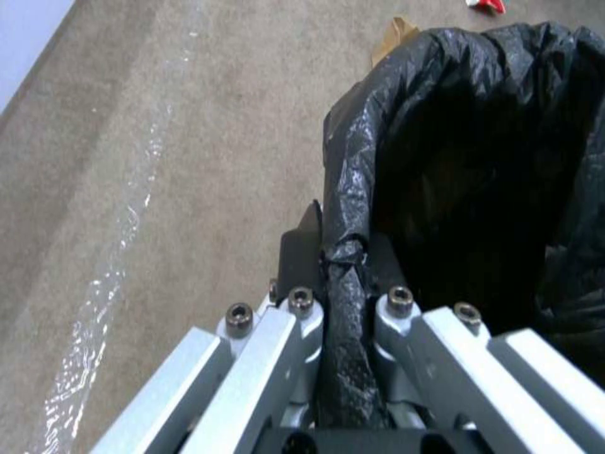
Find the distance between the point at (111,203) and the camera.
Roughly 0.509 m
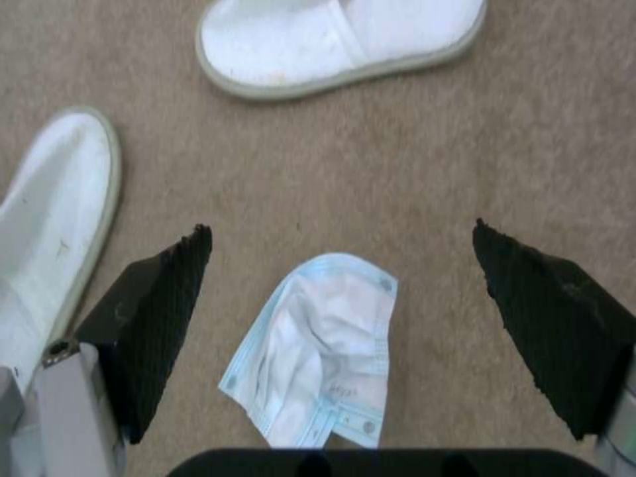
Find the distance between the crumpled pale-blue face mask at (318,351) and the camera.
Roughly 0.228 m
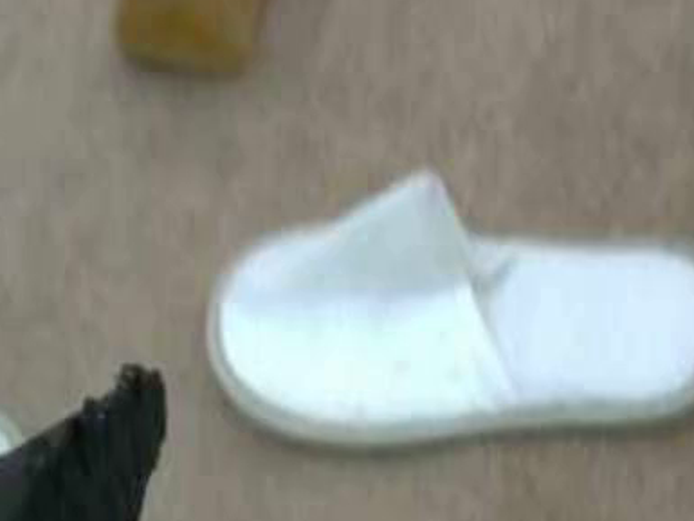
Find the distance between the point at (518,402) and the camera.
Roughly 0.433 m
